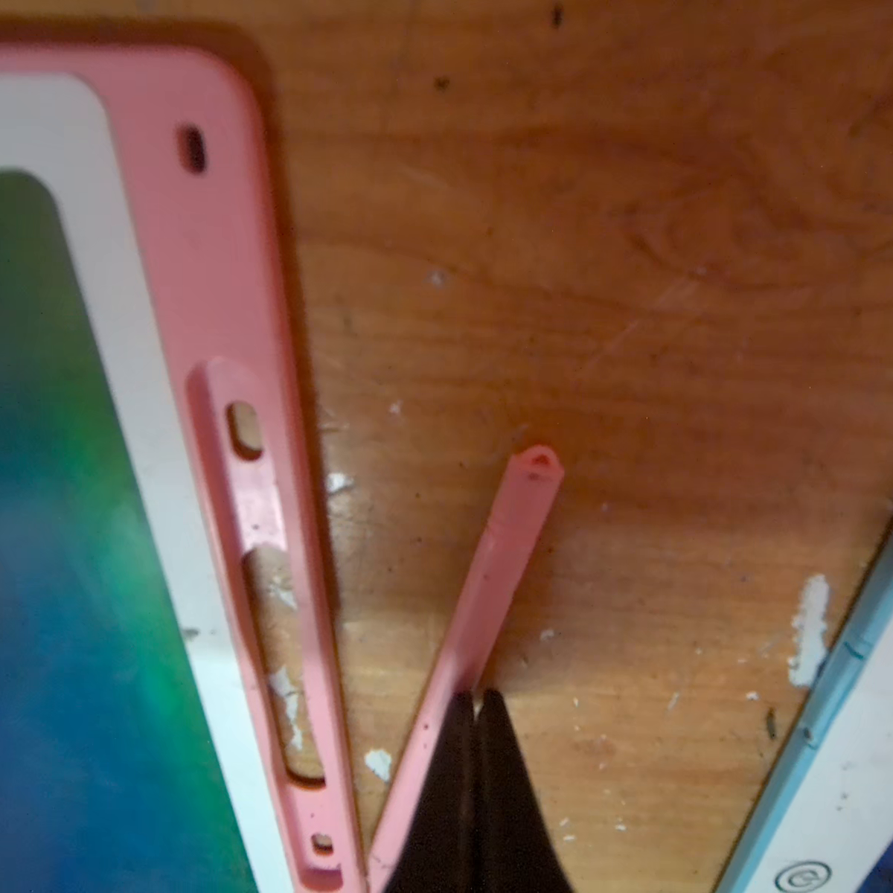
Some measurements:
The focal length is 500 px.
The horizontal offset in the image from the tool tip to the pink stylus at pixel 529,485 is 0.7 centimetres to the right.
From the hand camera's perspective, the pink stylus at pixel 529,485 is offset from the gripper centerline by 4.6 centimetres up.
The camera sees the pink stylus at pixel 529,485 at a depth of 7.9 centimetres.
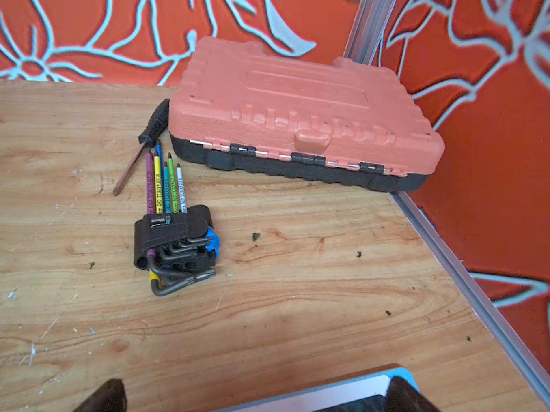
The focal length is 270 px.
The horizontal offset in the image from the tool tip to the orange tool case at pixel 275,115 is 1.4 centimetres to the right.
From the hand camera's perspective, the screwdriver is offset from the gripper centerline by 6.5 centimetres up.
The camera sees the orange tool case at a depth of 24.6 centimetres.
